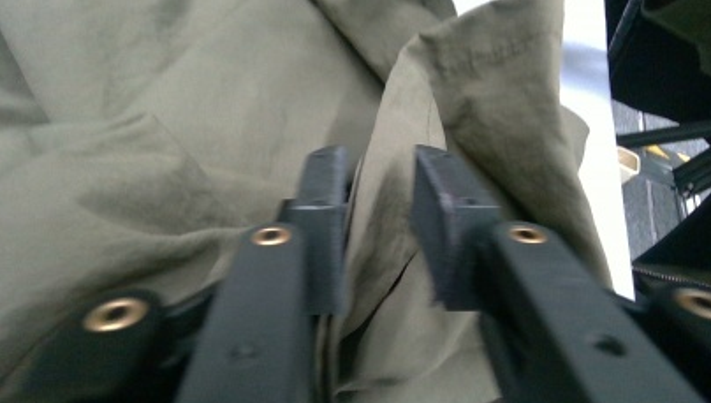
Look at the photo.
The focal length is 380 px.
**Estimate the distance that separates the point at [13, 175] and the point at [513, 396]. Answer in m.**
0.170 metres

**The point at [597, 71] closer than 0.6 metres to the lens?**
yep

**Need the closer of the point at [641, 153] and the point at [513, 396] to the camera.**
the point at [513, 396]

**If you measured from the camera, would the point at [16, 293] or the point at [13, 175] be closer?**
the point at [16, 293]

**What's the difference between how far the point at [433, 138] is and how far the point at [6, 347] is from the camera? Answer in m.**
0.052 metres

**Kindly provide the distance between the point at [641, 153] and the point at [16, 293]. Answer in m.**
1.564 metres

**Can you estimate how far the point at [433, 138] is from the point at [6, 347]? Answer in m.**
0.156 metres

